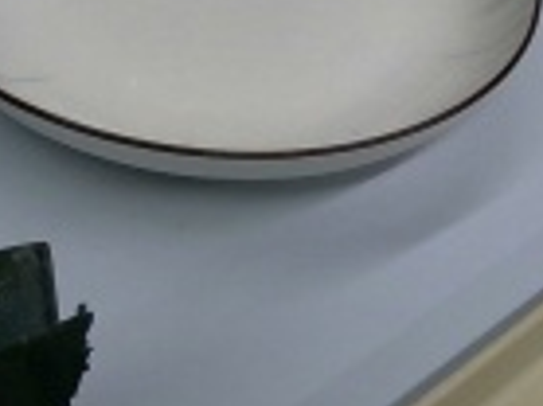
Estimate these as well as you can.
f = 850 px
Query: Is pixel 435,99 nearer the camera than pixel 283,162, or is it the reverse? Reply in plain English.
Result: It looks like pixel 283,162 is nearer.
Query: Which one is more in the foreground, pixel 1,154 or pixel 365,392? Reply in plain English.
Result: Going with pixel 365,392.
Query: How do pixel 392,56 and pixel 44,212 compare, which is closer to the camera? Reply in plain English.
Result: Pretty sure it's pixel 44,212.
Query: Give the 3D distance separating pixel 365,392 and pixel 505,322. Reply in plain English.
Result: Around 4.2 cm, point to point.
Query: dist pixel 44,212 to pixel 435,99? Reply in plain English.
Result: Estimated: 11.3 cm.
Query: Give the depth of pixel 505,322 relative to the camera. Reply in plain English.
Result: Looks like 21.1 cm.
